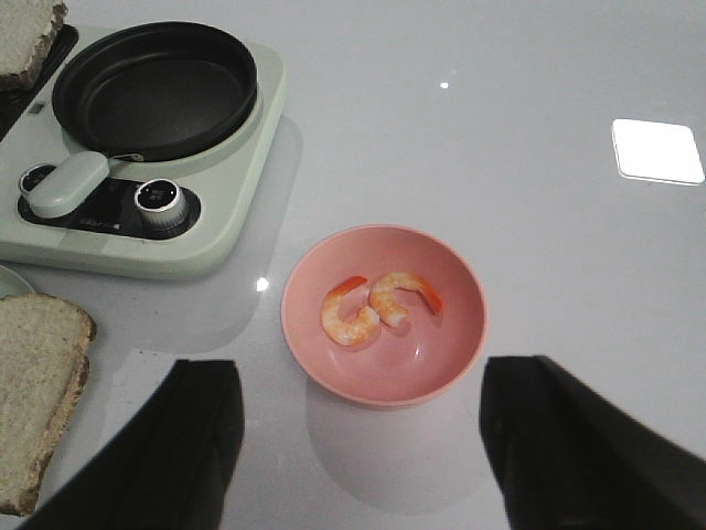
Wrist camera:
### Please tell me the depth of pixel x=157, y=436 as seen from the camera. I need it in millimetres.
92 mm.

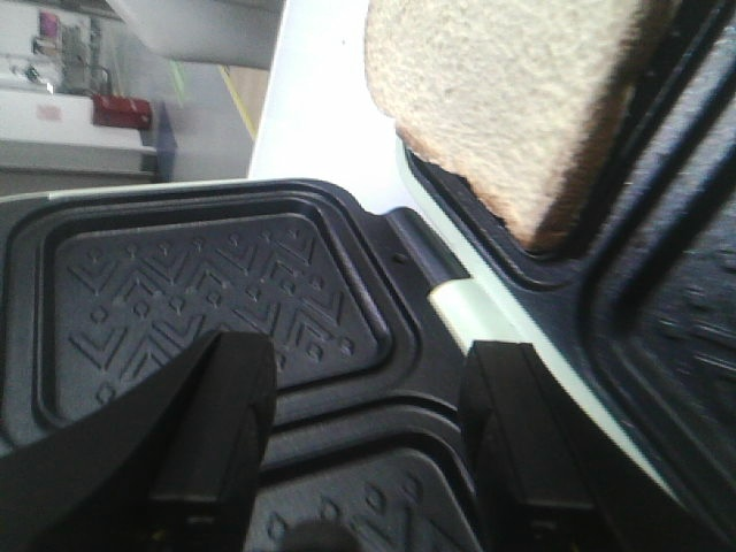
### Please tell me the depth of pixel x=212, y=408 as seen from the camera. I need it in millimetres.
91 mm.

